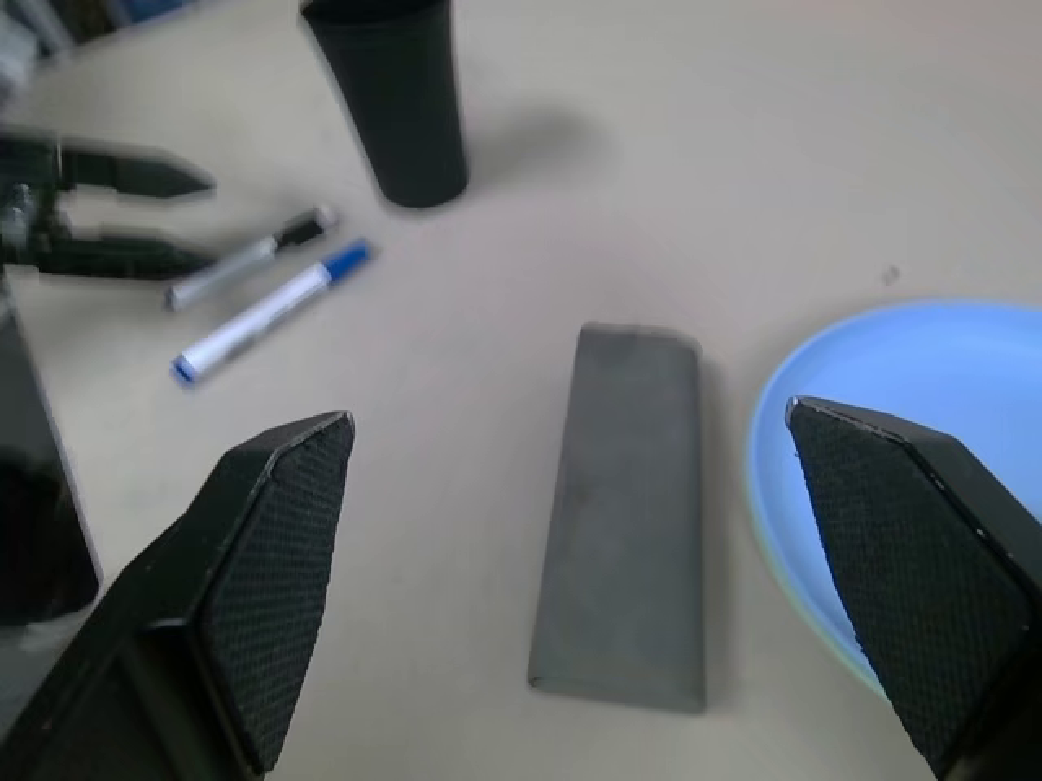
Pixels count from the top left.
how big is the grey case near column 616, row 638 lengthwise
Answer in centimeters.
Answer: Maybe 15.3 cm.
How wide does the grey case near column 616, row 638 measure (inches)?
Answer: I'd put it at 2.2 in.
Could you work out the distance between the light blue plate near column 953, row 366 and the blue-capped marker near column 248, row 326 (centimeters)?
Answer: Just about 34.1 cm.
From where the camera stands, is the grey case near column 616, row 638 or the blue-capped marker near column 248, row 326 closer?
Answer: That's the grey case.
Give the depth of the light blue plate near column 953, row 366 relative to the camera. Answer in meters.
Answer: It's about 0.275 m away.
